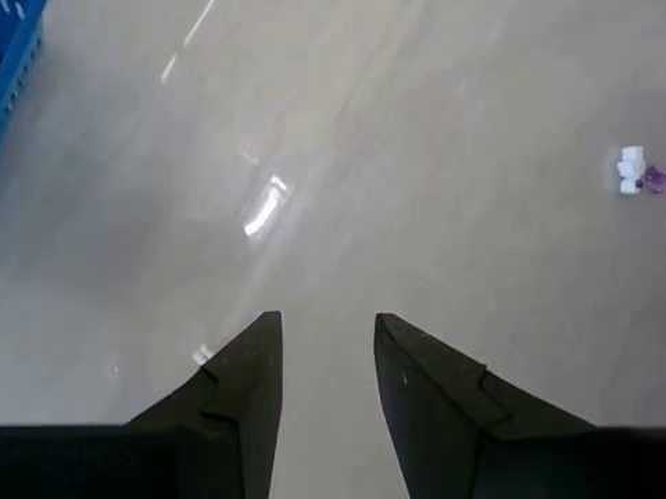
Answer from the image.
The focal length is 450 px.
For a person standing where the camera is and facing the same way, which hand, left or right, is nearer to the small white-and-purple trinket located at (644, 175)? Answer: right
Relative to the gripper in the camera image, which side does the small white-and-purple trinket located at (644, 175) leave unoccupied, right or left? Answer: left
